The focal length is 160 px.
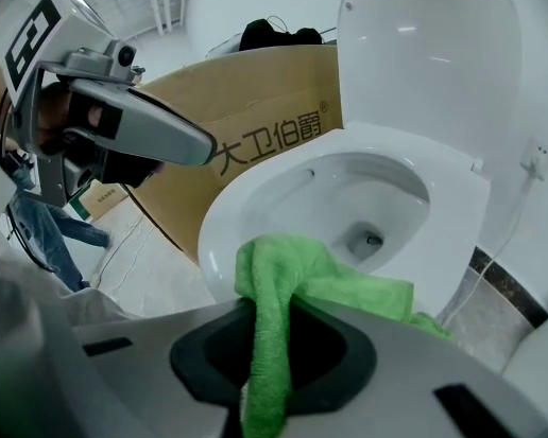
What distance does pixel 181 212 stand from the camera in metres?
0.402

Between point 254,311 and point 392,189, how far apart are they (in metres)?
0.369

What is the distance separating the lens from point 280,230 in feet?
1.141

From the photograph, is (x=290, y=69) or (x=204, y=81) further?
(x=290, y=69)

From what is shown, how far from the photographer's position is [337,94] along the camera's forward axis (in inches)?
16.30

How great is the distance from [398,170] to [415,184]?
4.2 centimetres

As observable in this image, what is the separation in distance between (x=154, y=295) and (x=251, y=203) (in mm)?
782

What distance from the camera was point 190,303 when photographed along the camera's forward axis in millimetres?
589

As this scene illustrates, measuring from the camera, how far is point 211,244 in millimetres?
195

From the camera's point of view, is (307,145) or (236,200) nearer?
(236,200)

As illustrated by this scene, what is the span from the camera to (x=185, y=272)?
69.8 centimetres

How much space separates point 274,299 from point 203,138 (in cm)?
11.4

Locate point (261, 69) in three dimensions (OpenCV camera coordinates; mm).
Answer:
(-30, -356, 297)

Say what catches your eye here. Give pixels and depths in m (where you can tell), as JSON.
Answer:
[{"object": "cardboard box", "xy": [251, 125], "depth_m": 0.370}, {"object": "green cloth", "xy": [298, 283]}, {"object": "lid", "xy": [432, 46]}, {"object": "toilet seat", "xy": [238, 210], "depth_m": 0.242}]

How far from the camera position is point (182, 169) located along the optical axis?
35.0 centimetres

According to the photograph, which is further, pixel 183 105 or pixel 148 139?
pixel 183 105

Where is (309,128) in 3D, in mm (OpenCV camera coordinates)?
(107, -274, 442)

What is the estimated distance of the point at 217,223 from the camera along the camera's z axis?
0.222 meters
